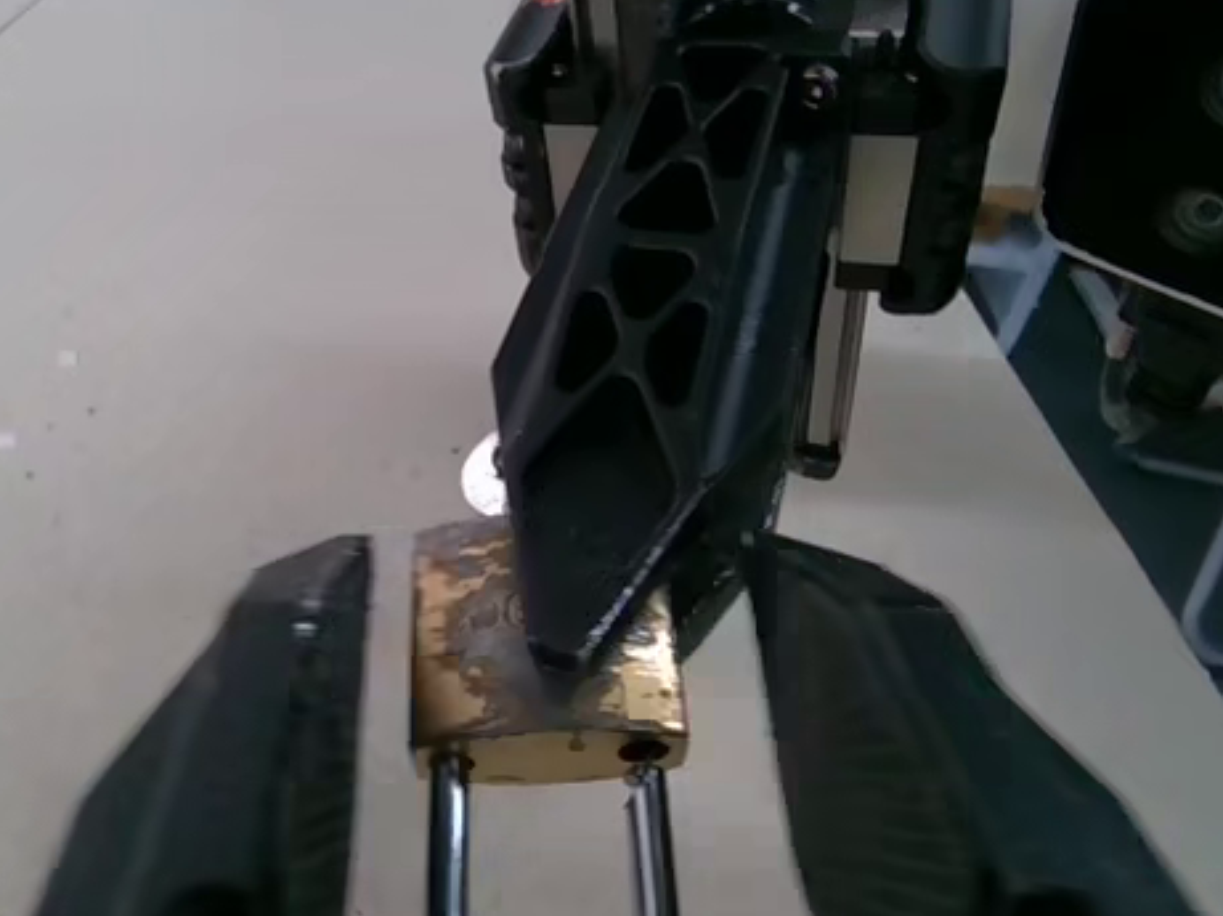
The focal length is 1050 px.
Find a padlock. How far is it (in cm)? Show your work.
Location: (497, 718)
Edge pixels: (431, 791), (664, 791)
Apparent span = 664 - 431 = 233 px
Actual span ≈ 2.2 cm
Depth = focal length * actual span / apparent span = 1050 * 2.2 / 233 = 9.9 cm
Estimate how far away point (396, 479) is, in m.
0.25
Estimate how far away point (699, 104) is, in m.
0.11
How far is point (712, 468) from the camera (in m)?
0.09
